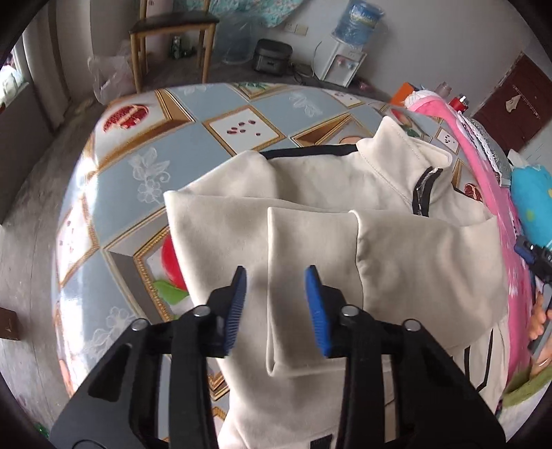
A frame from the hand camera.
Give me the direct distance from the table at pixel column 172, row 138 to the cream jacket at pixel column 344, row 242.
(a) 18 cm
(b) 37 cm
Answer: (a)
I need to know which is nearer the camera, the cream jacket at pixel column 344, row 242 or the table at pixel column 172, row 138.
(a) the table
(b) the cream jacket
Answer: (b)
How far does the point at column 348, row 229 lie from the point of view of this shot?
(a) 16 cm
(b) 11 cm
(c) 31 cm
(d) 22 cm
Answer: (a)
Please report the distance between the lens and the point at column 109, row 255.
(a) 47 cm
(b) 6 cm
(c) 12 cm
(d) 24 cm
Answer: (c)
